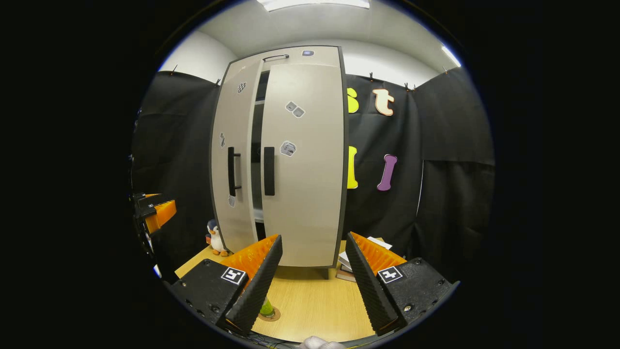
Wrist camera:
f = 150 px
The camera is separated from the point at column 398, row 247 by 104.8 cm.
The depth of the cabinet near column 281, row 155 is 39.0 cm.
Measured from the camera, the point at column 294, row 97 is 35.7 cm away.
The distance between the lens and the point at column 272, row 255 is 11.5 cm.
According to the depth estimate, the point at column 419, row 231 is 90.8 cm from the camera.
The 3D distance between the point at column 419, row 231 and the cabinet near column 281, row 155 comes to 125.7 cm.
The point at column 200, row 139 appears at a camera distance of 82.2 cm.
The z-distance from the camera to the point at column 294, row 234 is 44.9 cm.
